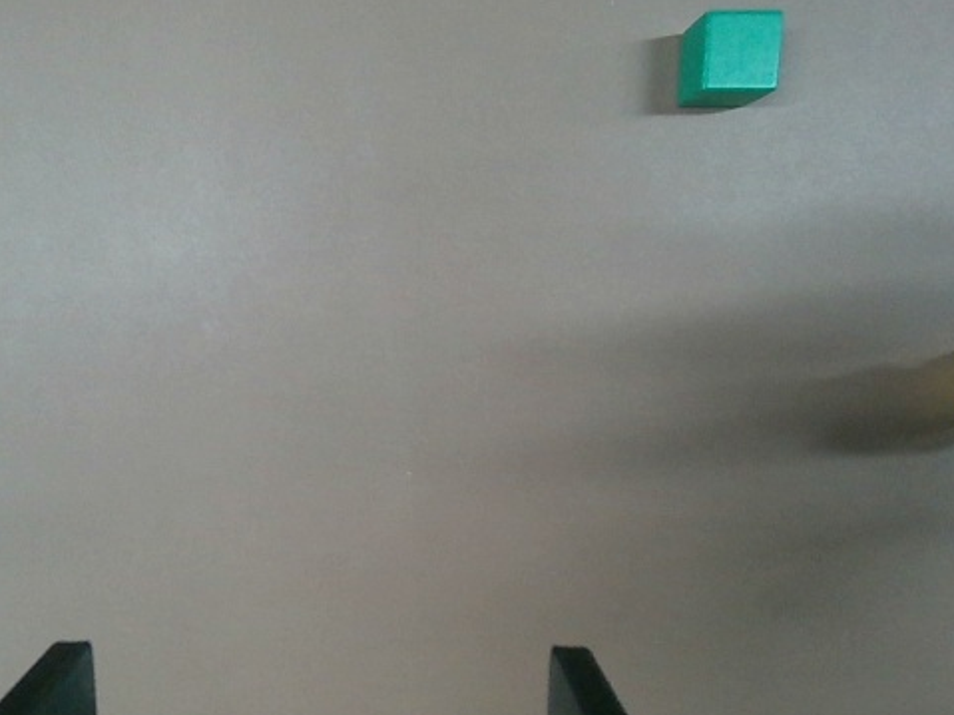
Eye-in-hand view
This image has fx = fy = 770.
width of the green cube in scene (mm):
64
